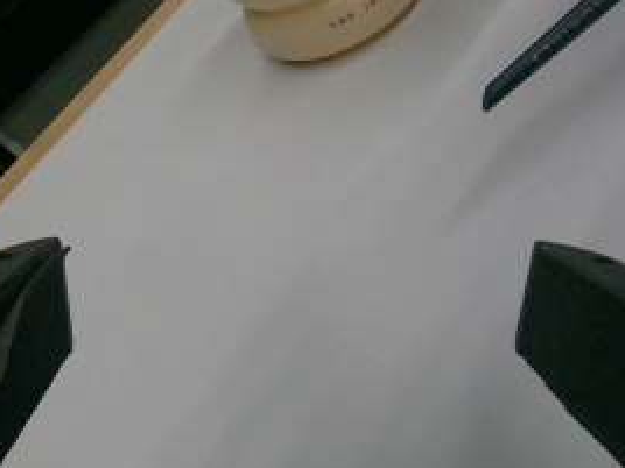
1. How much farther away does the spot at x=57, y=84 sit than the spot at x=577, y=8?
54.5 inches
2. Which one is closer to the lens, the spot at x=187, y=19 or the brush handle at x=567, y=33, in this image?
The brush handle at x=567, y=33
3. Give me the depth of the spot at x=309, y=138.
9.4 inches
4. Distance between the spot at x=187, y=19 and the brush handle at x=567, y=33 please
12.7 inches
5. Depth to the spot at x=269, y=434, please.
6.3 inches
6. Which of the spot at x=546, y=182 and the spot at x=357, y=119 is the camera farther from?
The spot at x=357, y=119
